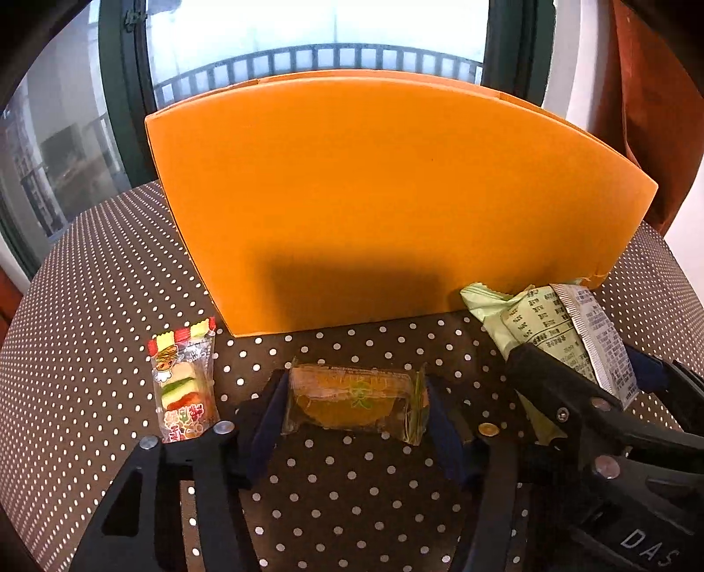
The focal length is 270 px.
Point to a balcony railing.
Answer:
[317,57]

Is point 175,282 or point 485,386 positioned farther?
point 175,282

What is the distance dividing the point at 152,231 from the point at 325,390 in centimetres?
23.5

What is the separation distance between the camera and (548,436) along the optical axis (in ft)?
0.295

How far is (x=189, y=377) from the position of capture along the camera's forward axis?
0.111 metres

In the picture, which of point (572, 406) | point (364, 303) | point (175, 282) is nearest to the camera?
point (572, 406)

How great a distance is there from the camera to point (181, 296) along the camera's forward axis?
0.500 feet

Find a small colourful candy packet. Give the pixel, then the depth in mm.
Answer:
(185, 378), 110 mm

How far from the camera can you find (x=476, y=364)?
0.427 feet

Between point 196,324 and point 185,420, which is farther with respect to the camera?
point 196,324

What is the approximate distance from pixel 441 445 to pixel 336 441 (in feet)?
0.147

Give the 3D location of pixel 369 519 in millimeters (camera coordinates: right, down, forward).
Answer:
(6, 84, 81)

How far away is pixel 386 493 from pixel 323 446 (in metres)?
0.033

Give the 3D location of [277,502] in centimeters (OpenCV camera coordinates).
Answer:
(-3.1, 7.9, 8.5)

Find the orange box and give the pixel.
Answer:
(387, 198)

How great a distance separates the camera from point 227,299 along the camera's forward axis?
0.114 meters

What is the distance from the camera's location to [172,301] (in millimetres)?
150

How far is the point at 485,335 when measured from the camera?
0.142m

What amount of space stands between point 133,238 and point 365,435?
276 mm

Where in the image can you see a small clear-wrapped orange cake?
(354, 403)

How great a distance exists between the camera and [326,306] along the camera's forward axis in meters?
0.130
